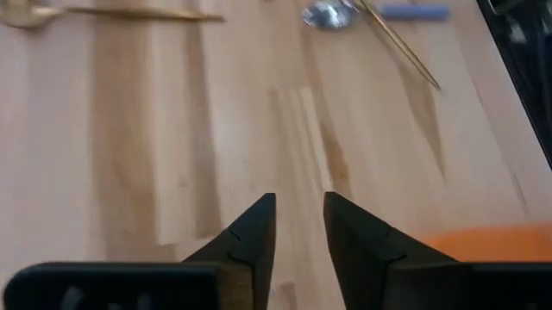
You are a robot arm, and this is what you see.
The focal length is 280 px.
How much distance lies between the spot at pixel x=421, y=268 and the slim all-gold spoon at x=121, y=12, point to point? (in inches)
approx 10.6 in
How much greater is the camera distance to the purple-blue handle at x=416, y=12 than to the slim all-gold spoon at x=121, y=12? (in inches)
About 2.2 in.
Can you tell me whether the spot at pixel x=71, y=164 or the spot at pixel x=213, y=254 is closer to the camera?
The spot at pixel x=213, y=254, by the look of it.
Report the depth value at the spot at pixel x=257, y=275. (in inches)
The depth is 2.3 in.
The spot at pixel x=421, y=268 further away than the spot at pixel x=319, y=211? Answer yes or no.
no
